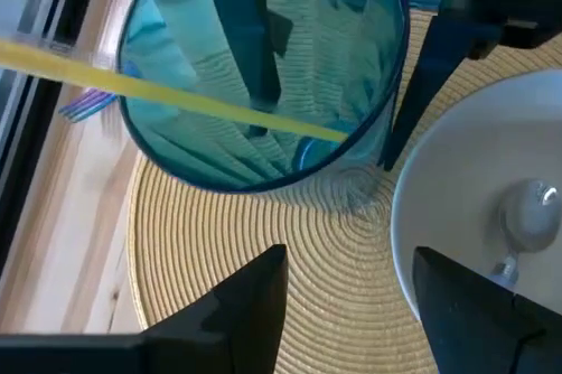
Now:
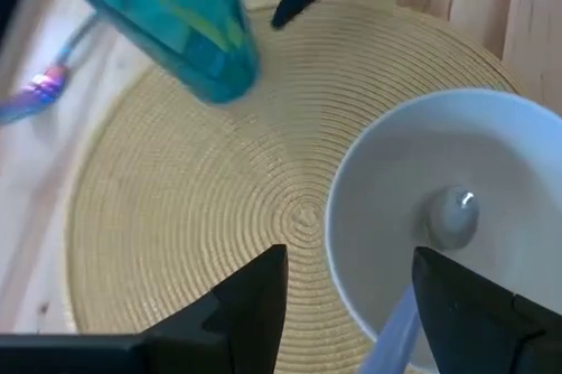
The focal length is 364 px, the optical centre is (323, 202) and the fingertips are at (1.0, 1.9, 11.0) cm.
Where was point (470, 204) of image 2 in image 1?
[552, 200]
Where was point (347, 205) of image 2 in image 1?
[413, 205]
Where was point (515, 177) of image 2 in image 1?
out of view
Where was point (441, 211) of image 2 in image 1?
[518, 209]
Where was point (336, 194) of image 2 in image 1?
[401, 192]
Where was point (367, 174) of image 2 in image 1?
[435, 171]
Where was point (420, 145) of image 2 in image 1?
[494, 137]
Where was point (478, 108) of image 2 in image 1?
[559, 91]
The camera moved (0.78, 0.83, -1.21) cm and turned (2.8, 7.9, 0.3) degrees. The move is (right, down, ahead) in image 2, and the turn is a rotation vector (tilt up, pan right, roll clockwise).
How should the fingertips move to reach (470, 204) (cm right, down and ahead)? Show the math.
Match in image 1: (552, 200)
Lens distortion: small, but there's too little parallax to triangulate reliably
Estimated depth: about 25.6 cm
Right of the camera = (x - centre x) * depth / focal length = (470 - 323) * 25.6 / 364 = 10.3 cm
Down from the camera = (y - centre y) * depth / focal length = (204 - 202) * 25.6 / 364 = 0.1 cm
From the fingertips = (right, down, depth) - fingertips = (10.3, 0.1, 25.6) - (1.0, 1.9, 11.0) = (9.3, -1.8, 14.6) cm
Would the fingertips close on that exact spot? no
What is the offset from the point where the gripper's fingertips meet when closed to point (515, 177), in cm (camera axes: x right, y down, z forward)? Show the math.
Match in image 1: out of view, so can't triangulate
Estimated depth: about 24.1 cm
Right of the camera = (x - centre x) * depth / focal length = (515 - 323) * 24.1 / 364 = 12.7 cm
Down from the camera = (y - centre y) * depth / focal length = (177 - 202) * 24.1 / 364 = -1.7 cm
From the fingertips = (right, down, depth) - fingertips = (12.7, -1.7, 24.1) - (1.0, 1.9, 11.0) = (11.7, -3.6, 13.1) cm
Would the fingertips close on that exact spot? no
